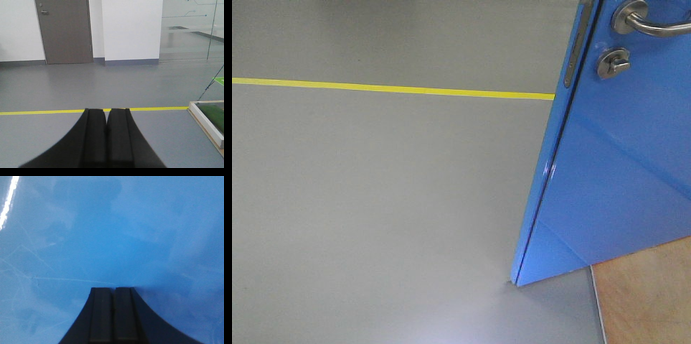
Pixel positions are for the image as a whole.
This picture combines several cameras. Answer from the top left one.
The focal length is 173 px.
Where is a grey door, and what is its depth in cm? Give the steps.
Pixel: (65, 31)
Edges: (41, 33), (90, 29)
Apparent size = √((90 - 41)² + (33 - 29)²) = 49 px
True size ≈ 90.1 cm
Depth = focal length × true size / apparent size = 173 × 90.1 / 49 = 318.1 cm
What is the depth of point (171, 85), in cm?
225.0
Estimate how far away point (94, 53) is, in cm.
325.5
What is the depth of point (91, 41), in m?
3.185
